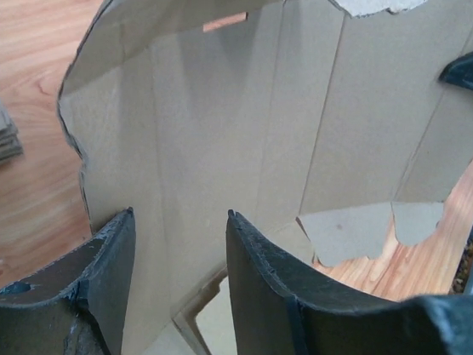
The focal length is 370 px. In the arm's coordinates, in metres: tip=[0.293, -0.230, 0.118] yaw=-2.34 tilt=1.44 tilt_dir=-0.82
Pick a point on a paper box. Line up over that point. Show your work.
Paper box: pixel (282, 117)
Spot straight below the gripper: (148, 251)
Error right in the picture ~ 0.072 m
Error up in the picture ~ 0.087 m
Picture right, in the arm's axes = (cos(yaw), sin(yaw)) = (cos(-2.34), sin(-2.34)) = (-0.696, -0.718)
Picture up, in the arm's axes = (-sin(yaw), cos(yaw)) = (0.718, -0.696)
Move = error right * picture right + error up * picture up = 0.072 * (-0.696, -0.718) + 0.087 * (0.718, -0.696) = (0.012, -0.112) m
New position = tip + move = (0.293, -0.230) + (0.012, -0.112) = (0.305, -0.342) m
Length of the move = sqrt(0.012**2 + (-0.112)**2) = 0.113 m
Already lined up (within 0.02 m)? 0.113 >= 0.02, so no
